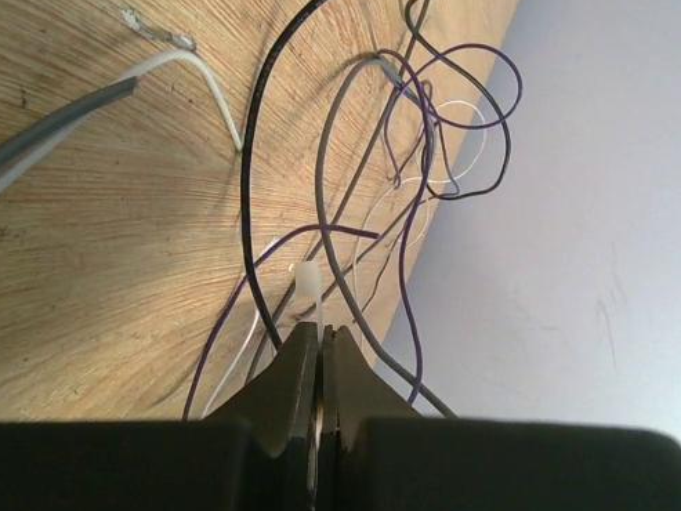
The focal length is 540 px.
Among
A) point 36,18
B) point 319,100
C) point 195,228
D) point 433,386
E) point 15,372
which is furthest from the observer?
point 433,386

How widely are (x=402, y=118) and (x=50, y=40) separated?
0.270m

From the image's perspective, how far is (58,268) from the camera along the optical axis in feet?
0.354

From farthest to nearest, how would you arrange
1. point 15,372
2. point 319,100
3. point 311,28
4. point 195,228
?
point 319,100 > point 311,28 > point 195,228 > point 15,372

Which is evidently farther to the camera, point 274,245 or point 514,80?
point 514,80

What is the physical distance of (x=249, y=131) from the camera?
15.9 cm

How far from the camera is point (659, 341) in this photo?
70.8cm

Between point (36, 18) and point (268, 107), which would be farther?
point (268, 107)

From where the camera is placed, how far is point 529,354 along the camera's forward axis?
0.757 m

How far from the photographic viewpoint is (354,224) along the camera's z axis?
332mm

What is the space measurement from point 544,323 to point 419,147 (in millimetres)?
429

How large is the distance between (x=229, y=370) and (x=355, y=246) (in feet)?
0.497

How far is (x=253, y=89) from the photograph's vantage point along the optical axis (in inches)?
6.06

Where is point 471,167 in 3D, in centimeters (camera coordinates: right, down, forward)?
(17.7, -11.8, 74.6)

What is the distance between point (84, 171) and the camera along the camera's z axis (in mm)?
104

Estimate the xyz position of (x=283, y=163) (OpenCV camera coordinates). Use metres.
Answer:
(-0.021, -0.033, 0.196)

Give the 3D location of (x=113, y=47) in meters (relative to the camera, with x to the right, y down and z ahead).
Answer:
(-0.042, -0.039, 0.100)

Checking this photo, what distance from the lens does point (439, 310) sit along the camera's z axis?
0.782 metres

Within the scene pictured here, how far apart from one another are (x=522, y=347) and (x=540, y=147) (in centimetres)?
27.2

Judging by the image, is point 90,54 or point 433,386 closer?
point 90,54

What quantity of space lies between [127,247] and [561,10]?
28.37 inches

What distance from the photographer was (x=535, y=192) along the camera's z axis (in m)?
0.727

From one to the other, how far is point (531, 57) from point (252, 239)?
0.632m
